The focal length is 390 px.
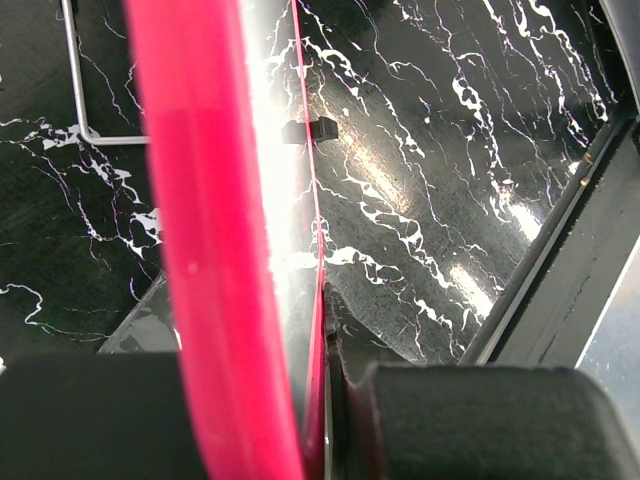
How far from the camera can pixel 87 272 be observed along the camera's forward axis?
0.24 meters

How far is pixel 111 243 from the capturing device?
250 mm

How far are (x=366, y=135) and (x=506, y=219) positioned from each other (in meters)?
0.20

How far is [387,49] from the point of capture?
35.0cm

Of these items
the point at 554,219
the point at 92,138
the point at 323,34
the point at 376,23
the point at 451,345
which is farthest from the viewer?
the point at 554,219

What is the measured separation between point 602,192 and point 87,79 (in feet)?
1.92

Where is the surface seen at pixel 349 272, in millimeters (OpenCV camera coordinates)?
(24, 25, 334)

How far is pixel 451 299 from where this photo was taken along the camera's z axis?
0.39 meters

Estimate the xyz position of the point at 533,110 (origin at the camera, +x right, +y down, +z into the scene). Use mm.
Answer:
(245, -154, 447)

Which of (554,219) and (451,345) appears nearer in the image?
(451,345)

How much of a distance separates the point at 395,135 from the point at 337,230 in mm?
106

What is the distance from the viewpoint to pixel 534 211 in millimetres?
450

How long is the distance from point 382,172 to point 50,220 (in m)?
0.25

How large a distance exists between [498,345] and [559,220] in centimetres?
17.8

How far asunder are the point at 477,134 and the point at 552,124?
13.3 cm

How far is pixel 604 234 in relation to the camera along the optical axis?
0.51 meters

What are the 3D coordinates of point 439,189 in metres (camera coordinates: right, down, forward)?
(0.115, -0.053, 0.380)

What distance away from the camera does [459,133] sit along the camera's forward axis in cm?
39.2

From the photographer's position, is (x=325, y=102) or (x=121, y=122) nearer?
(x=121, y=122)

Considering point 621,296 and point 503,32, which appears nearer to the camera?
point 503,32

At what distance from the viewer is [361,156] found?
338mm

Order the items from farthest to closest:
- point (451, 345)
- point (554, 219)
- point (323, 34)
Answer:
point (554, 219) > point (451, 345) > point (323, 34)

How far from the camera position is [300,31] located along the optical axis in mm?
310
